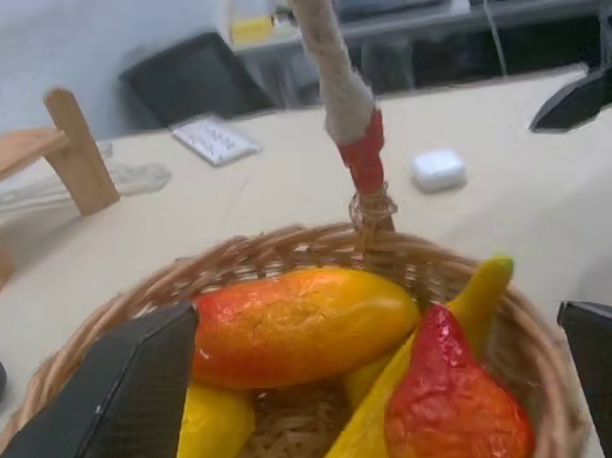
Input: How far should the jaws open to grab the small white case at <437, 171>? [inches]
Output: about 2.0 inches
